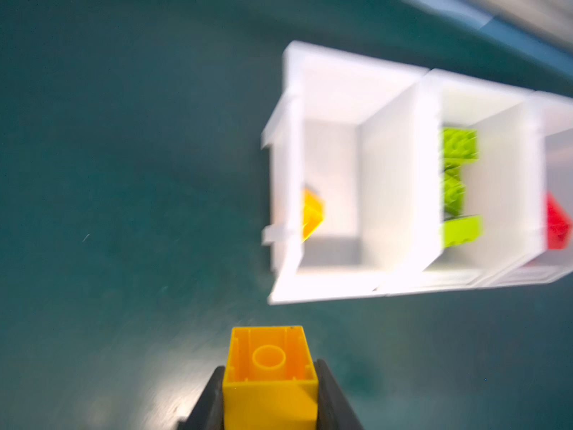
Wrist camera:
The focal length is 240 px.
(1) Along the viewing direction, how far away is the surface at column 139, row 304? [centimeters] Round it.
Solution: Its depth is about 20 cm.
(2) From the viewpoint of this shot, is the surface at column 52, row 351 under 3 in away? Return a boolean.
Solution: false
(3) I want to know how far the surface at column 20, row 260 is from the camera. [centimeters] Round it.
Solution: Around 17 cm.
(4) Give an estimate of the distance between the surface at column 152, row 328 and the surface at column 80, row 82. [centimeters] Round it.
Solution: Somewhere around 21 cm.
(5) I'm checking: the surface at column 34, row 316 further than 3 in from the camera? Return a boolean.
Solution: true
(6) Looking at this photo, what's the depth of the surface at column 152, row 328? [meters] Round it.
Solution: I'd say 0.20 m.
